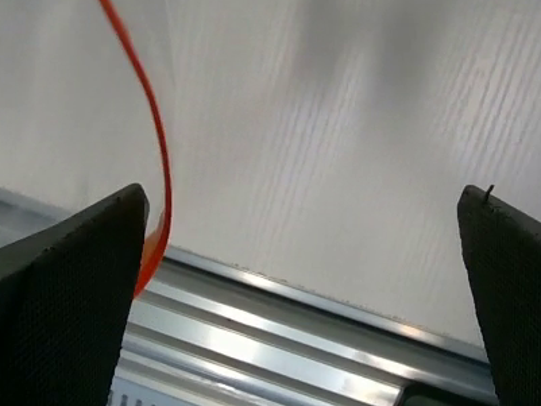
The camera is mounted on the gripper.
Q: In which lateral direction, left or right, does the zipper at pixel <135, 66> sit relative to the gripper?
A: Left.
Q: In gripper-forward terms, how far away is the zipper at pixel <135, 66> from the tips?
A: 155 mm.
